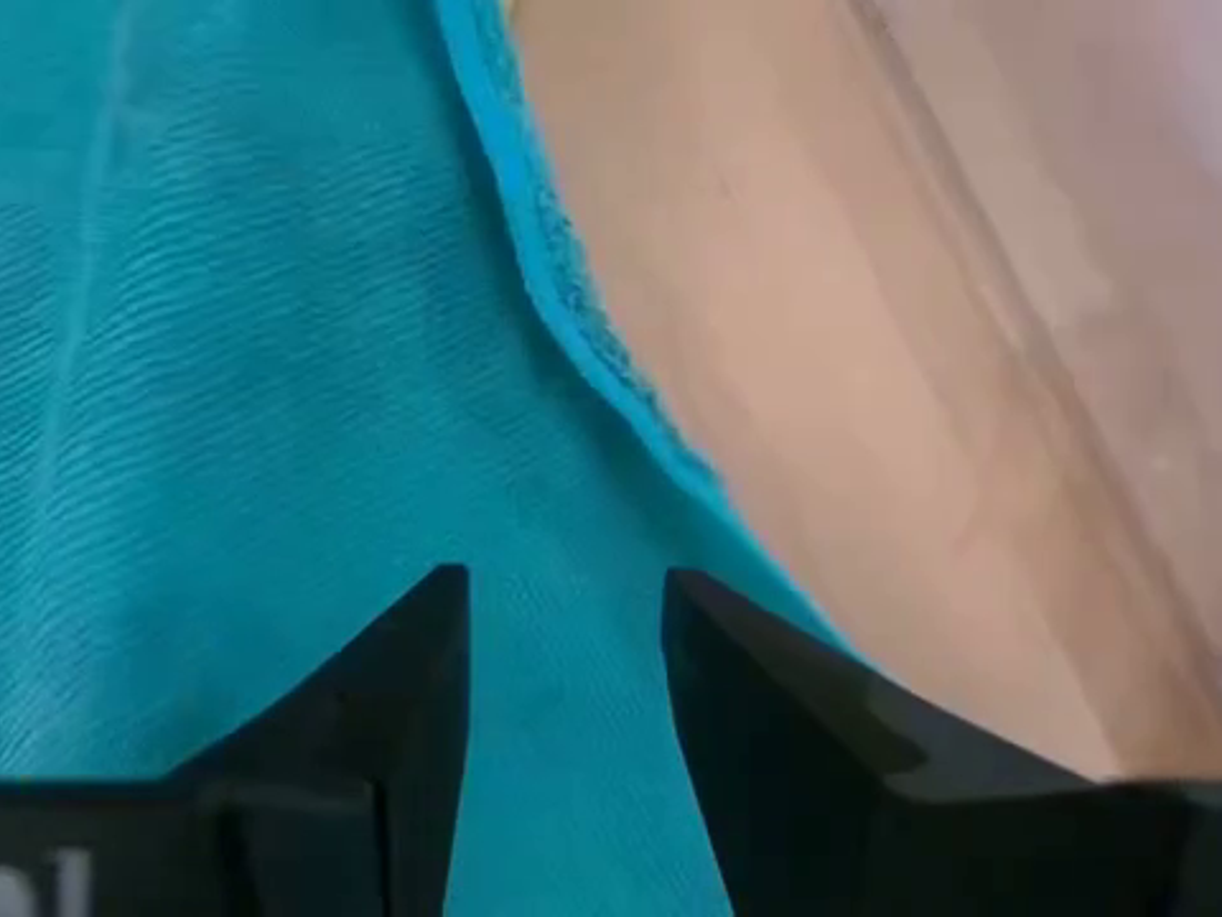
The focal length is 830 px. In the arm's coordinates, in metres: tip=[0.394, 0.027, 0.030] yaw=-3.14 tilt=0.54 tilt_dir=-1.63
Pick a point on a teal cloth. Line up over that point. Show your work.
Teal cloth: pixel (148, 383)
Where the gripper would land: (557, 596)
Gap right in the image ≈ -0.070 m
Gap up in the image ≈ 0.034 m
Image right, in the arm's axes = (cos(yaw), sin(yaw)) = (cos(-3.14), sin(-3.14)) = (-1.000, -0.002)
Image up, in the arm's axes = (-sin(yaw), cos(yaw)) = (0.002, -1.000)
Move = gap right · image right + gap up · image up = -0.070 · (-1.000, -0.002) + 0.034 · (0.002, -1.000) = (0.070, -0.034) m
Target = tip + move = (0.394, 0.027) + (0.070, -0.034) = (0.464, -0.007) m
Length of the move = √(0.070² + (-0.034)²) = 0.078 m
Lined up before the move (within 0.02 m)? 0.078 ≥ 0.02, so no
